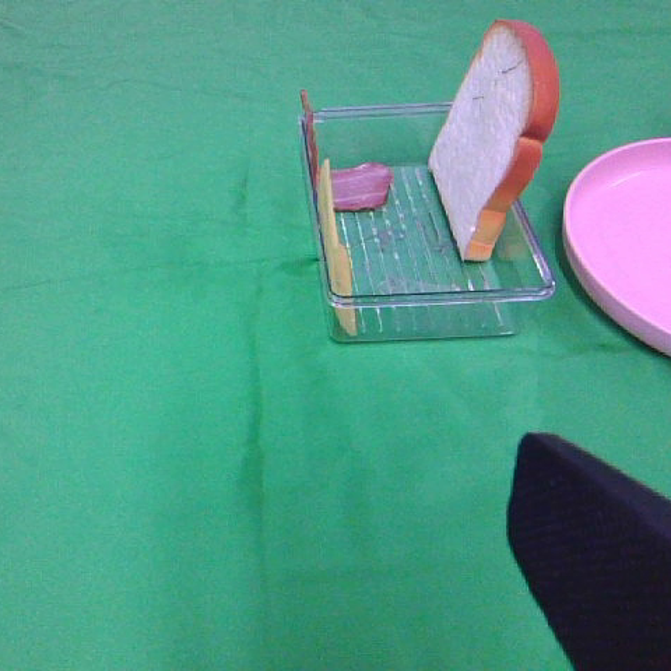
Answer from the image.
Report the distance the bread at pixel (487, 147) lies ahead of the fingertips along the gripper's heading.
13.7 in
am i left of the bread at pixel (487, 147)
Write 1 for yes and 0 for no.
1
